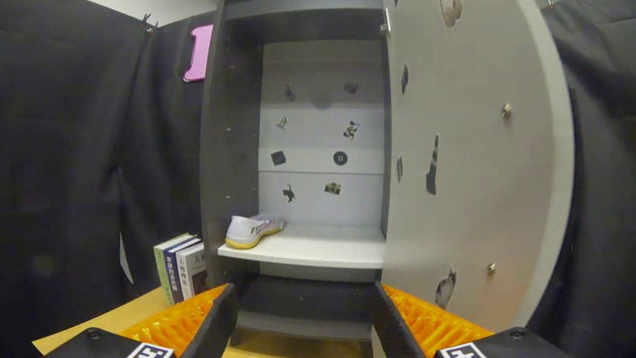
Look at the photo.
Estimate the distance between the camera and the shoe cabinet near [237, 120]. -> 58 cm.
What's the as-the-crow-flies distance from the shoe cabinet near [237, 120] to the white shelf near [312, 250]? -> 36 cm.
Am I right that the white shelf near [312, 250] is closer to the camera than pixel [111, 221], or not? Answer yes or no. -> Yes.
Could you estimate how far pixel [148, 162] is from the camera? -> 87 cm.
